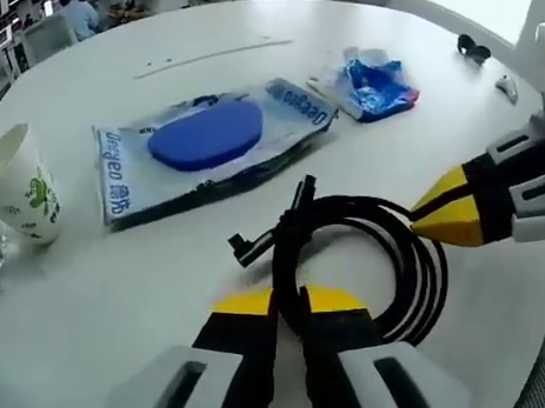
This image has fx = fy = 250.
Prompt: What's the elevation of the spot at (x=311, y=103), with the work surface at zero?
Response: 25 mm

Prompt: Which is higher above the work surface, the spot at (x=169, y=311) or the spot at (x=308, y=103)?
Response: the spot at (x=308, y=103)

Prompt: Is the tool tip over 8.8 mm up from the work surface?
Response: yes

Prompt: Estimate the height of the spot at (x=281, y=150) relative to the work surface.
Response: 17 mm

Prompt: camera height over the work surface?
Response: 148 mm

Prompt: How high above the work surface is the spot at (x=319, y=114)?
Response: 22 mm

